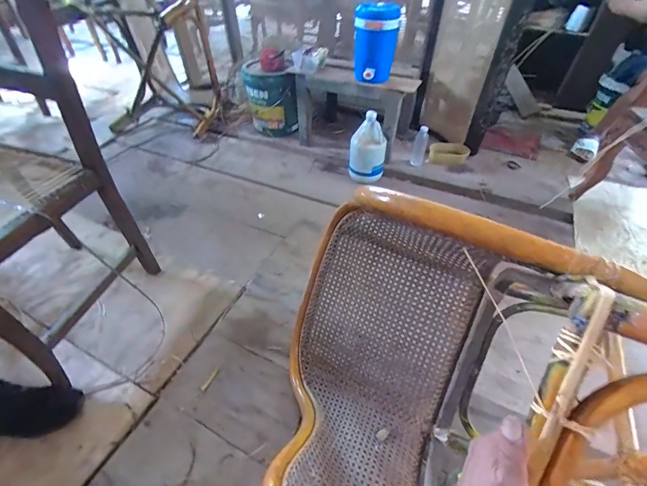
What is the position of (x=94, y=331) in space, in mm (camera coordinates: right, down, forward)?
(-713, 276, 1036)

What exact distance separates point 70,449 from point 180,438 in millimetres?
254

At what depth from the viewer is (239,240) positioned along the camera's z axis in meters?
1.347

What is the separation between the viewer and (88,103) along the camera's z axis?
2.237 metres

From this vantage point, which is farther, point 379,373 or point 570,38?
point 570,38

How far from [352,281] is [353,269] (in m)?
0.033

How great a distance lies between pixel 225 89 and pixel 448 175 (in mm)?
1518

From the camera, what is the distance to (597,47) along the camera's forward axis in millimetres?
1743

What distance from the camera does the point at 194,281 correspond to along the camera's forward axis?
1.134 m

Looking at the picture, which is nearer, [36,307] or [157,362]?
[157,362]

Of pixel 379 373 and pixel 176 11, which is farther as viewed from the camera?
pixel 176 11

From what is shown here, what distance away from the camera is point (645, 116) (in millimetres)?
1144

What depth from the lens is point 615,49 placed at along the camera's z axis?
5.404 ft

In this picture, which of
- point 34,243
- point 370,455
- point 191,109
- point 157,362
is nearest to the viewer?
point 370,455

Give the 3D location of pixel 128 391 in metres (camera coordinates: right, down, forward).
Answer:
(-0.517, 0.393, 0.879)

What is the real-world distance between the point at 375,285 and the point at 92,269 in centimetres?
102.1

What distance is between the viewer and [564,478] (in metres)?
0.287

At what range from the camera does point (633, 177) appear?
162.5cm

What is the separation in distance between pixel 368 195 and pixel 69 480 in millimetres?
920

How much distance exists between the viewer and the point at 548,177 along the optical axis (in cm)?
155.9

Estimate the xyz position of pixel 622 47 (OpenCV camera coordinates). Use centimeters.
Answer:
(144.7, -94.4, 160.8)

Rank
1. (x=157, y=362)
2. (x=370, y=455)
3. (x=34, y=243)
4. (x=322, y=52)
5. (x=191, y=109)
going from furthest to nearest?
(x=191, y=109), (x=322, y=52), (x=34, y=243), (x=157, y=362), (x=370, y=455)

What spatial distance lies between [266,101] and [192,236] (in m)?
0.825
